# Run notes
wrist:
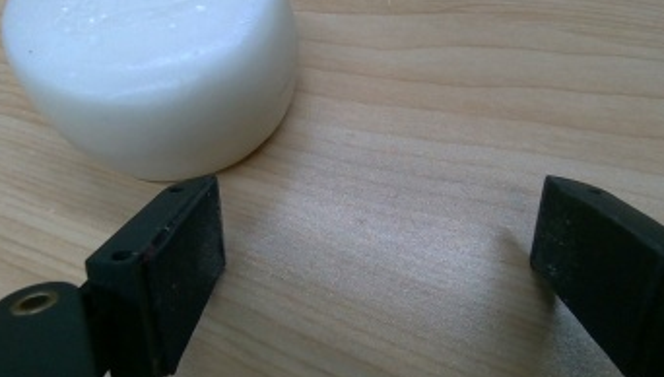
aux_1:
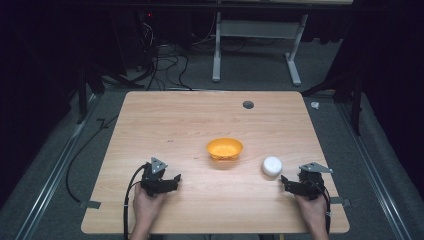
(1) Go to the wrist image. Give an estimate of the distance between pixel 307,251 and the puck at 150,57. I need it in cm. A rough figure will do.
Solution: 6 cm
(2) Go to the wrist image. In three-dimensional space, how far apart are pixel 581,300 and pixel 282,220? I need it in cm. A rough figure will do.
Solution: 7 cm
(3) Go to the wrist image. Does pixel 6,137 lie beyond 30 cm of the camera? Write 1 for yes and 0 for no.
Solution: 0
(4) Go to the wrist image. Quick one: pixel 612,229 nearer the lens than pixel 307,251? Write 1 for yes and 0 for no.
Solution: 1
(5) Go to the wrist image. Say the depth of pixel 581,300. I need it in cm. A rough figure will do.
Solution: 8 cm
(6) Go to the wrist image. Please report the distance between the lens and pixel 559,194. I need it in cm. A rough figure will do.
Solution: 8 cm
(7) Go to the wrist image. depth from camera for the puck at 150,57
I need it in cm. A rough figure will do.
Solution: 9 cm
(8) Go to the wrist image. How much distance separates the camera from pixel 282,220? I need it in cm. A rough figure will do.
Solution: 11 cm
